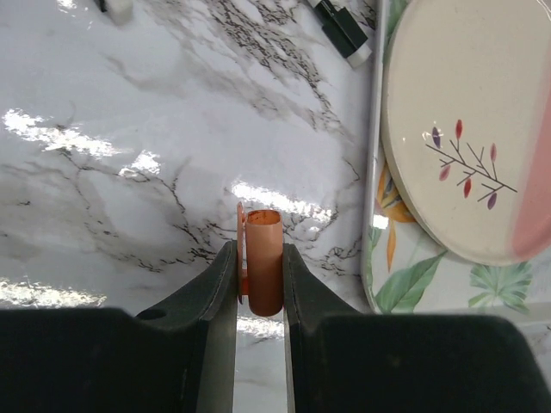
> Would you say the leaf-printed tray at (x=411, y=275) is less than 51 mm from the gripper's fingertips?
Nope
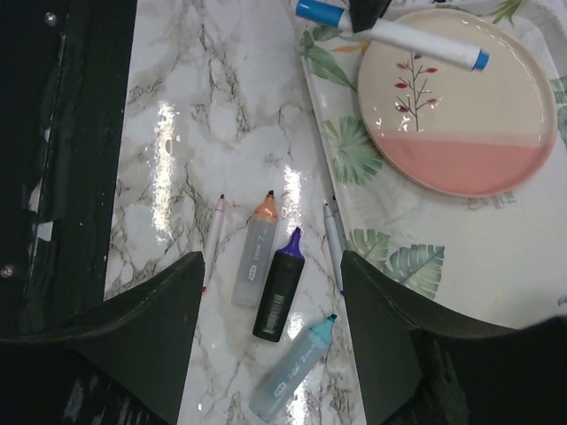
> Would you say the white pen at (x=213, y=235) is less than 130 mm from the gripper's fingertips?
Nope
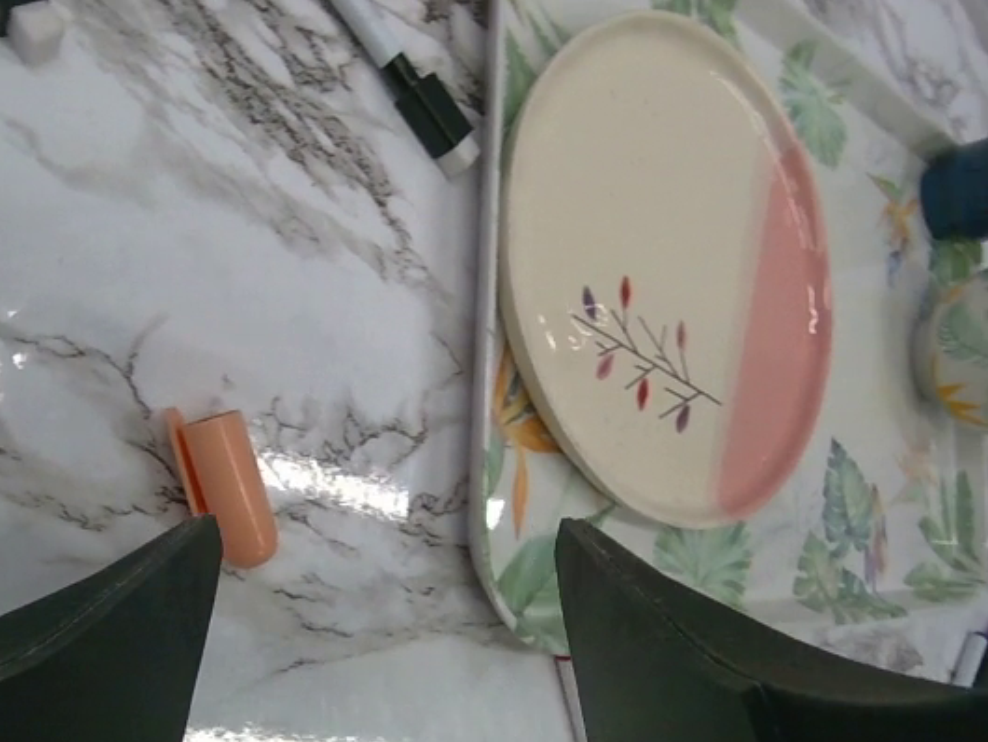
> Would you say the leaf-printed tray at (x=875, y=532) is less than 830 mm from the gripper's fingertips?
Yep
